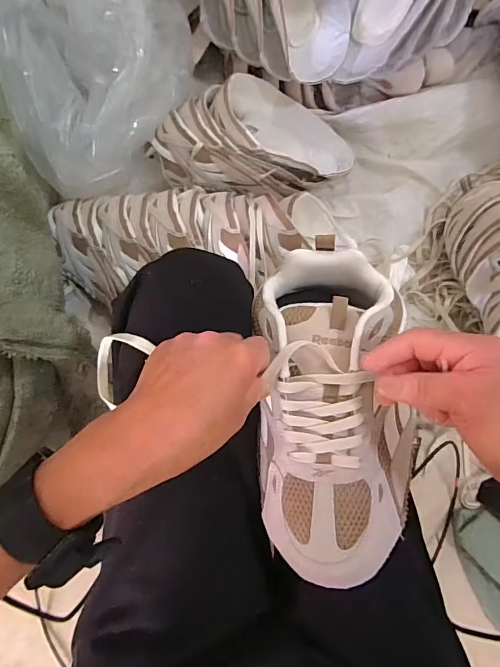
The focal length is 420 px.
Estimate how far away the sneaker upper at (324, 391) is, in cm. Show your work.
Endpoints: (329, 235), (342, 590)
True span ≈ 27.0 cm
Span in pixels = √((342 − 329)² + (590 − 235)²) = 355 px
Distance = focal length × true span / span in pixels = 420 × 27.0 / 355 = 31.9 cm
